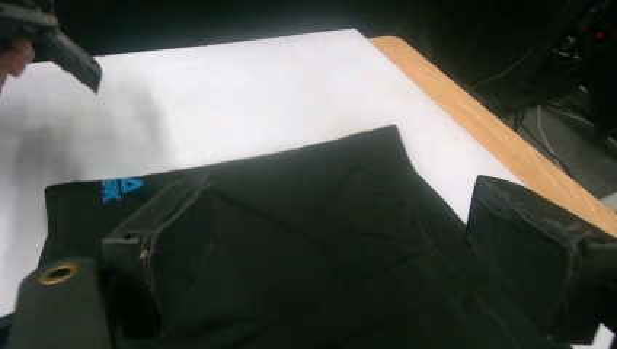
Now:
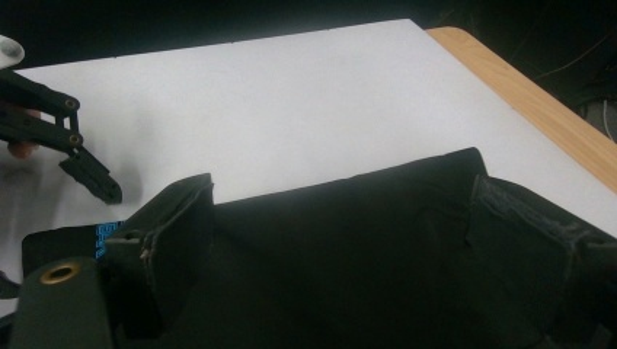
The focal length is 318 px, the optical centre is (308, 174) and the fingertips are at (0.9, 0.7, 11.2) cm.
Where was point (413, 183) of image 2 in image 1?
[347, 151]
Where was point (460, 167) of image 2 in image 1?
[383, 140]
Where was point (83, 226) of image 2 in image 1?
[90, 180]
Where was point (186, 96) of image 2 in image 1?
[167, 88]
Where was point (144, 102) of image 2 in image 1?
[131, 93]
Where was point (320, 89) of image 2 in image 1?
[277, 83]
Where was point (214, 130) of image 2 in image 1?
[191, 113]
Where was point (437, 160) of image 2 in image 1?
[365, 135]
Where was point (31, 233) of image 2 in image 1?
[49, 184]
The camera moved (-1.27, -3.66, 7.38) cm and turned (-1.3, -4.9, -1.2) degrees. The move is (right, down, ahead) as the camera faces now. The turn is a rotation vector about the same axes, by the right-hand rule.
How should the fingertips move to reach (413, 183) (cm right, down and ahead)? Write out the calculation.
In image 1: (347, 151)
Lens distortion: small
With the camera's turn undone = (347, 151) rotated by (1.3, 4.9, 1.2) degrees = (376, 144)
Shift in y = 144 - 183 = -39 px
Pixels from centre = 144 - 174 = -30 px
Depth = (focal length · move down - pixels from centre · move ahead) / shift = (318 · (-3.66) - (-30) · 7.38) / (-39) = (-1163.88 - (-221.4)) / (-39) = -942.48 / (-39) = 24.2 cm
Right of the camera = (x - centre x) · depth / focal length = (413 - 308) · 24.2 / 318 = 8.0 cm
Down from the camera = (y - centre y) · depth / focal length = (183 - 174) · 24.2 / 318 = 0.7 cm
From the fingertips = (right, down, depth) - fingertips = (8.0, 0.7, 24.2) - (0.9, 0.7, 11.2) = (7.1, 0.0, 13.0) cm
Is that point where the fingertips would close? no
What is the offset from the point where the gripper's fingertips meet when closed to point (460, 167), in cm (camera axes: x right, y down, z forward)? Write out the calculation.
In image 1: (383, 140)
Lens distortion: small
With the camera's turn undone = (383, 140) rotated by (1.3, 4.9, 1.2) degrees = (413, 134)
Shift in x = 413 - 460 = -47 px
Pixels from centre = 413 - 308 = 105 px
Depth = (focal length · move right - pixels from centre · move ahead) / shift = (318 · (-1.27) - 105 · 7.38) / (-47) = (-403.86 - 774.9) / (-47) = -1178.76 / (-47) = 25.1 cm
Right of the camera = (x - centre x) · depth / focal length = (460 - 308) · 25.1 / 318 = 12.0 cm
Down from the camera = (y - centre y) · depth / focal length = (167 - 174) · 25.1 / 318 = -0.6 cm
From the fingertips = (right, down, depth) - fingertips = (12.0, -0.6, 25.1) - (0.9, 0.7, 11.2) = (11.1, -1.3, 13.9) cm
Is that point where the fingertips would close? no
